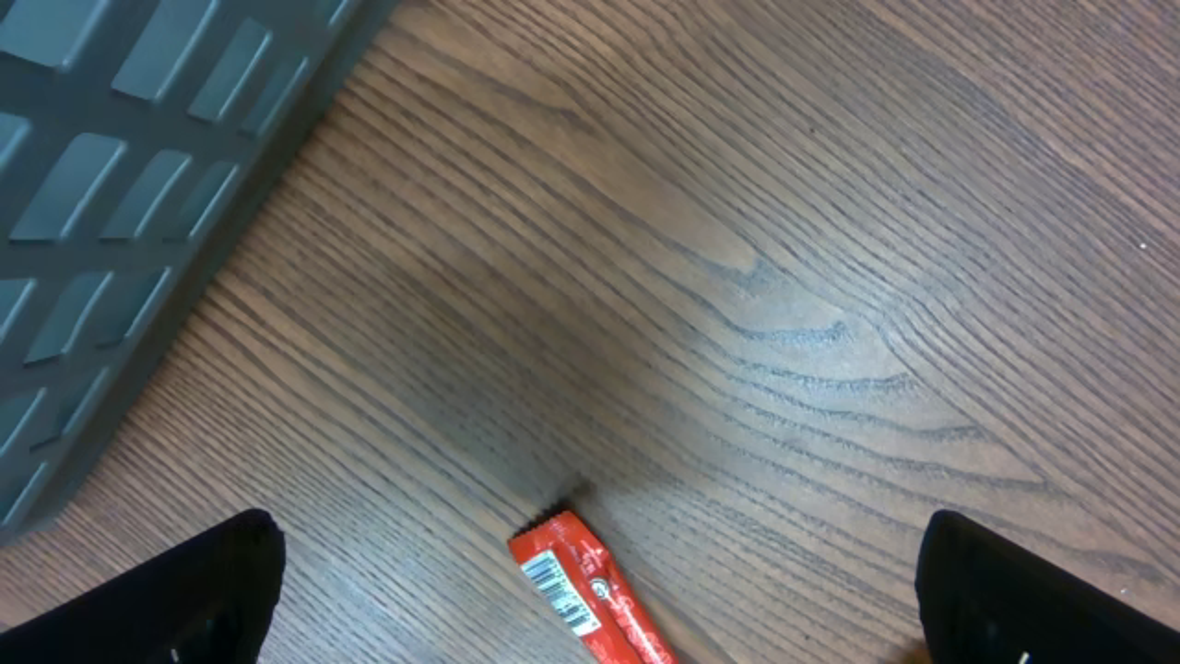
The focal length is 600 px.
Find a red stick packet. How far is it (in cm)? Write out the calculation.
Pixel: (559, 552)
Endpoints: (566, 623), (623, 576)
Apparent size = √((623 - 566)² + (623 - 576)²) = 74 px
Actual size ≈ 2.7 cm
Depth = focal length × actual size / apparent size = 600 × 2.7 / 74 = 21.9 cm
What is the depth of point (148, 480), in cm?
23.2
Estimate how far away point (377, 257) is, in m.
0.221
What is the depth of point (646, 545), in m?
0.227
